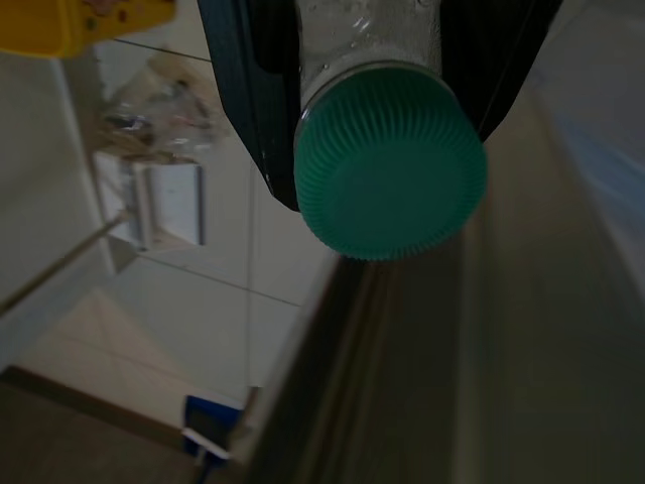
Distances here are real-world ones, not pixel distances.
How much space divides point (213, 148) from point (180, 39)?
8.82 inches

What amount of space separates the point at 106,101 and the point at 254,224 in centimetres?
42.9

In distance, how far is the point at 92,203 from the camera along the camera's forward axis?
97.8 centimetres

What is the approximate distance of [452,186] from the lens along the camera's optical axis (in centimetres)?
6.8

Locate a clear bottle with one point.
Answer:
[389,150]

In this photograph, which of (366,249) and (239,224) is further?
(239,224)

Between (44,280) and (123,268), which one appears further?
(123,268)

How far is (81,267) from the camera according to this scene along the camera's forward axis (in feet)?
3.287

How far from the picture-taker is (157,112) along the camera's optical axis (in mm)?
809

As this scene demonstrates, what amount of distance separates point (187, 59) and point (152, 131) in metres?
0.165

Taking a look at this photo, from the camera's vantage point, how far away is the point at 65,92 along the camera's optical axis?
845 mm

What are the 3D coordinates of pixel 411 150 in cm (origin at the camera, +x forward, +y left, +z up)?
(6.3, -1.4, 1.6)

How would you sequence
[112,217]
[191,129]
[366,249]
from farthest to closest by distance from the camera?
[112,217] → [191,129] → [366,249]

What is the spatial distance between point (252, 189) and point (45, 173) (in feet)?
1.470

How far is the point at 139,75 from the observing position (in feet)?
2.735

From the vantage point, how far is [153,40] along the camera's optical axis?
822 mm

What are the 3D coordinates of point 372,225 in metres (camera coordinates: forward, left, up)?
(0.072, -0.009, 0.004)

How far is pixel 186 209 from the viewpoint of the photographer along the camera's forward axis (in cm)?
100.9
